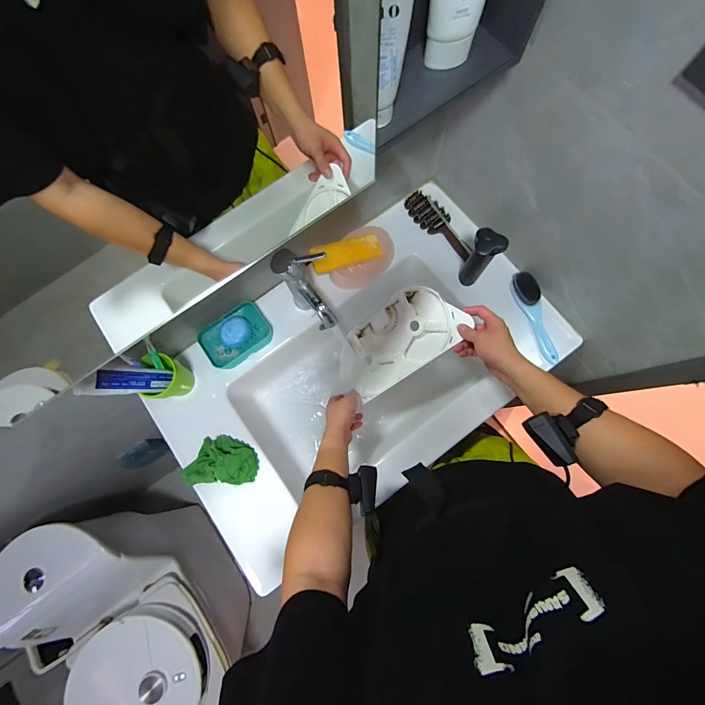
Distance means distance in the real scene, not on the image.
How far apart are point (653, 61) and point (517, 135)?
19.3cm

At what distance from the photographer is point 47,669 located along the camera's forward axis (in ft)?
3.183

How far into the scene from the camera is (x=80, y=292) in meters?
1.526

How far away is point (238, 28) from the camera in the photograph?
56.0cm

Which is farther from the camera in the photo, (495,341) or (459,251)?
(459,251)

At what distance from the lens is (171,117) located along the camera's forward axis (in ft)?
1.957

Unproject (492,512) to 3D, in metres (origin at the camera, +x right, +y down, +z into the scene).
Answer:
(0.171, 0.195, 0.417)

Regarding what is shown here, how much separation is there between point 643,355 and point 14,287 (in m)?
2.087

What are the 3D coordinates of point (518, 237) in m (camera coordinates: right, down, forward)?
(0.319, -0.221, 0.657)

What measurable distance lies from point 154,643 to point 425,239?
1.171m

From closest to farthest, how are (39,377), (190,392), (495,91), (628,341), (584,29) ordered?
1. (584,29)
2. (495,91)
3. (628,341)
4. (190,392)
5. (39,377)

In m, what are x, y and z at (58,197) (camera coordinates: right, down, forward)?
(-0.435, -0.230, 0.506)

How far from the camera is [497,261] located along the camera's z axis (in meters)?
0.712

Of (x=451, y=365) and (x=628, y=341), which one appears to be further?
(x=451, y=365)

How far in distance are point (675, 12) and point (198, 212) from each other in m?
0.750

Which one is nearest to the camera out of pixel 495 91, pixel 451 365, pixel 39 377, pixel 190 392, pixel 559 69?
pixel 559 69

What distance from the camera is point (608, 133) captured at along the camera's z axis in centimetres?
43.0

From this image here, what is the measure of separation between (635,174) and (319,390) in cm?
65.9

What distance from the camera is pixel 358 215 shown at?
723mm

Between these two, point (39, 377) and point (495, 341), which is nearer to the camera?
point (495, 341)

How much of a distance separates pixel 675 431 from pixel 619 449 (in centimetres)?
141.4

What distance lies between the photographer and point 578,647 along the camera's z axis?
384 millimetres

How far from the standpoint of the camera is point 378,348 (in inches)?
27.65
